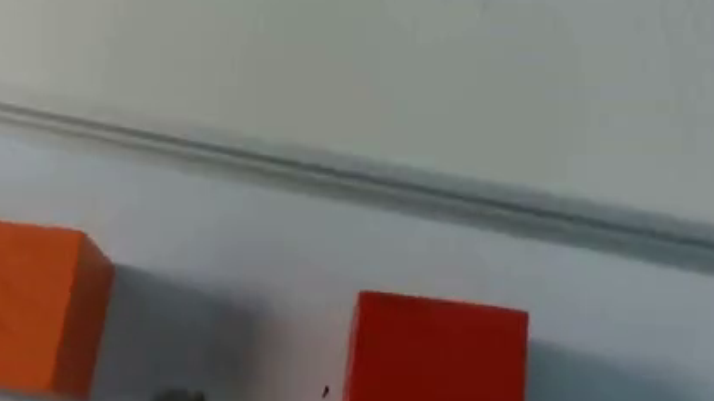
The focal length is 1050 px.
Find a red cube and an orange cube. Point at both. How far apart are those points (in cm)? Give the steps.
Red cube: at (436, 369), depth ≈ 29.2 cm
Orange cube: at (7, 305), depth ≈ 30.6 cm
Gap across the image ≈ 12.3 cm
Depth gap = 30.6 - 29.2 = 1.4 cm
Total distance = √(gap across the image² + depth gap²) = √(12.3² + 1.4²) = 12.4 cm
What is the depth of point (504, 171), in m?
0.357
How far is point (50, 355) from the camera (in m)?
0.300
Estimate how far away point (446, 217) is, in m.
0.354
